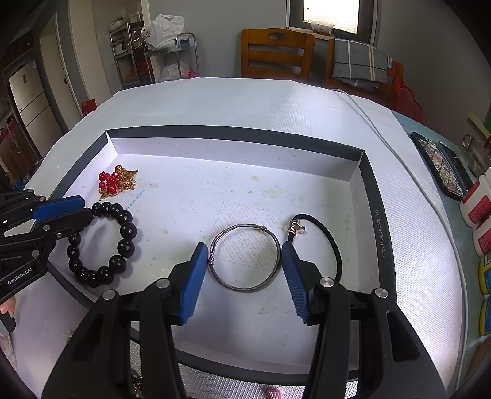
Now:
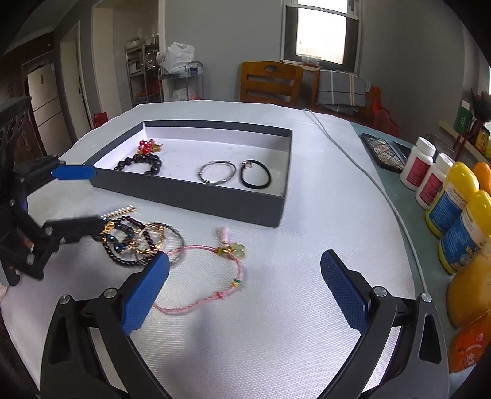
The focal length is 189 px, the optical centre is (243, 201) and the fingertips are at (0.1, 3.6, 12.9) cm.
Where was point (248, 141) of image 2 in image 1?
[285, 162]
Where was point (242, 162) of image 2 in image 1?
[287, 225]
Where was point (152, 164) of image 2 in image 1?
[121, 231]
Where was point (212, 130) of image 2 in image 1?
[219, 143]
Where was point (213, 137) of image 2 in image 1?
[222, 153]
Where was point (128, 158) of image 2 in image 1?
[87, 209]
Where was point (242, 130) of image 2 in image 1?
[275, 144]
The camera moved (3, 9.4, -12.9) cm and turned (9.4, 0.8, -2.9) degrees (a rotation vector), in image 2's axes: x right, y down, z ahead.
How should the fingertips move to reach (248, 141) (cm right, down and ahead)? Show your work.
Match in image 1: (285, 162)
Lens distortion: small
With the camera's turn undone = (285, 162) rotated by (-9.4, -0.8, 2.9) degrees = (283, 196)
Disparity in y = 196 - 141 = 55 px
Pixels from centre = 196 - 201 = -5 px
Depth = (focal length * move down - pixels from centre * move ahead) / disparity = (189 * 9.4 - (-5) * (-12.9)) / 55 = (1776.6 - 64.5) / 55 = 1712.1 / 55 = 31.1 cm
Right of the camera ~ 0.9 cm
Down from the camera ~ -10.2 cm
Offset = (right, down, depth) - fingertips = (0.9, -10.2, 31.1) - (0.1, 3.6, 12.9) = (0.8, -13.8, 18.2) cm
Is that point where the fingertips would close? no
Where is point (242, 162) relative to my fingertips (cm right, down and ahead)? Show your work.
Match in image 1: (287, 225)
Lens distortion: small
With the camera's turn undone = (287, 225) rotated by (-9.4, -0.8, 2.9) degrees = (284, 260)
Disparity in y = 260 - 162 = 98 px
Pixels from centre = 260 - 201 = 59 px
Depth = (focal length * move down - pixels from centre * move ahead) / disparity = (189 * 9.4 - 59 * (-12.9)) / 98 = (1776.6 - (-761.1)) / 98 = 2537.7 / 98 = 25.9 cm
Right of the camera = (x - centre x) * depth / focal length = (242 - 243) * 25.9 / 189 = -0.1 cm
Down from the camera = (y - centre y) * depth / focal length = (162 - 201) * 25.9 / 189 = -5.3 cm
Offset = (right, down, depth) - fingertips = (-0.1, -5.3, 25.9) - (0.1, 3.6, 12.9) = (-0.2, -8.9, 13.0) cm
Is that point where the fingertips would close? no
